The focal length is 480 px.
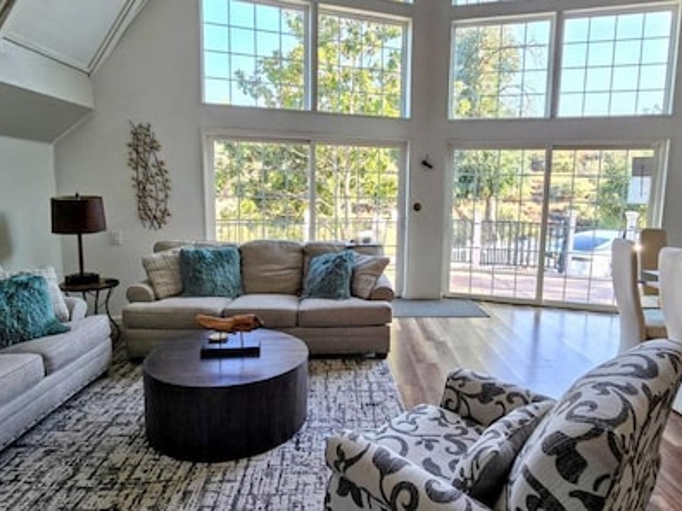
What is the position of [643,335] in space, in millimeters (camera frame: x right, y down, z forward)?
(1971, 523, 3050)

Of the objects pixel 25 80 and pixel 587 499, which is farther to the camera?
pixel 25 80

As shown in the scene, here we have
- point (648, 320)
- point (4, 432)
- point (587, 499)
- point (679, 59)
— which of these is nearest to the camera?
point (587, 499)

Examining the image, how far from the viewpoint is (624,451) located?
98 cm

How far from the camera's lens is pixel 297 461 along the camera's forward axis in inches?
95.0

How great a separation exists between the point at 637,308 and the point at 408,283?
118 inches

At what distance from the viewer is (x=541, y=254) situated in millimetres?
5511

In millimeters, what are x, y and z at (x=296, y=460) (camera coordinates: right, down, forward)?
(-220, 1023, 2428)

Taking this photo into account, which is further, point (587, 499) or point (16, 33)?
point (16, 33)

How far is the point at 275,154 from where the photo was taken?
5.24 meters

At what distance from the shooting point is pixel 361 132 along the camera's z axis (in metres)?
5.39

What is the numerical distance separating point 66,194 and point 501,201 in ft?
15.1

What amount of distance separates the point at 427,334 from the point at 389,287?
82cm

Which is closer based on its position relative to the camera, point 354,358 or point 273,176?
point 354,358

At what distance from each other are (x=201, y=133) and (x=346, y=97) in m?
1.62

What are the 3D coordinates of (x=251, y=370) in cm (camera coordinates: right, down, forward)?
(-47, 60, 256)

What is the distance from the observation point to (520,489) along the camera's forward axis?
41.6 inches

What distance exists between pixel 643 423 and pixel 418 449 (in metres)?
0.82

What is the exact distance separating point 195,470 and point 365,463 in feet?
4.20

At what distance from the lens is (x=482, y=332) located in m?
4.55

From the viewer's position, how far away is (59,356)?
2869mm

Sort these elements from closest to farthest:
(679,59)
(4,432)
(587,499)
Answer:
(587,499), (4,432), (679,59)

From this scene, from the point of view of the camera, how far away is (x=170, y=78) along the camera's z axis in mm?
4792
